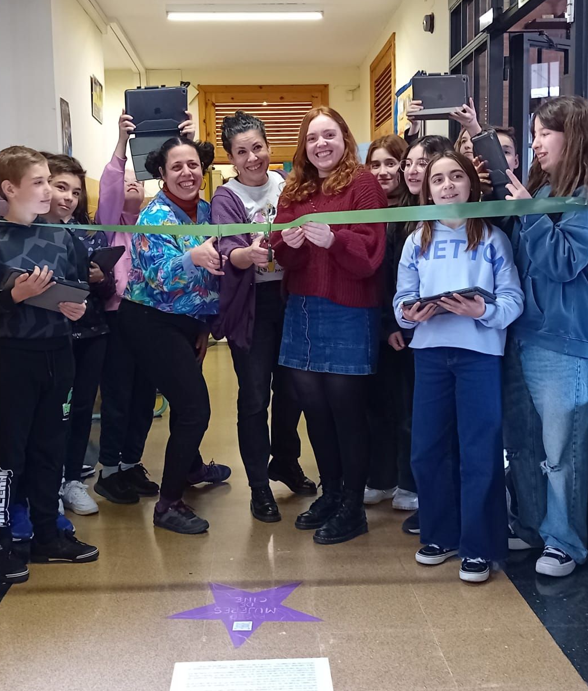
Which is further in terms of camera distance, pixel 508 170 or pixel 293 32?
pixel 293 32

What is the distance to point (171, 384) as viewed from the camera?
2660 mm

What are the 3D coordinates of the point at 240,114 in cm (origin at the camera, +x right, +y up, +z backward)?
(-20, 84, -270)

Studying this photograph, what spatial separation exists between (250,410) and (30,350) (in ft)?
2.67

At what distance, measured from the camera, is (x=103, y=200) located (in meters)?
2.96

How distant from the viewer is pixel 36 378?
2.33 meters

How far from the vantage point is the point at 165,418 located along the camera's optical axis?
4.64m

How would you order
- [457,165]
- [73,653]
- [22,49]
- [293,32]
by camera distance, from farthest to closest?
[293,32]
[22,49]
[457,165]
[73,653]

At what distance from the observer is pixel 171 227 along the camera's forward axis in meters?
2.50

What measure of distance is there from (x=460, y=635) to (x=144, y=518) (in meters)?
1.36

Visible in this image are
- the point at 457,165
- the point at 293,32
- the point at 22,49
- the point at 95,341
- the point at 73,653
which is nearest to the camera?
the point at 73,653

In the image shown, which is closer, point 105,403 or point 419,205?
point 419,205

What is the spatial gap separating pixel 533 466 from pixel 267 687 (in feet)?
3.73

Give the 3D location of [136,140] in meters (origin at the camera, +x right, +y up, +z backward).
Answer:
(-0.58, 0.76, -2.73)

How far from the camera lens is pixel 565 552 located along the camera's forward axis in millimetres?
2377

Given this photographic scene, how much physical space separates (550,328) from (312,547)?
108 cm

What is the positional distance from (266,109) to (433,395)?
6.90 m

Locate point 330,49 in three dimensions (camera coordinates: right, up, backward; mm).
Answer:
(371, 3041, -7627)

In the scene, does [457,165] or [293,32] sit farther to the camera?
[293,32]

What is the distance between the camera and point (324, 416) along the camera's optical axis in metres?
2.61

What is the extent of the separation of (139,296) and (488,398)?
4.06 feet

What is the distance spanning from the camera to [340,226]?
2.40 metres

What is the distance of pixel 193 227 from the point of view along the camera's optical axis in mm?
2494
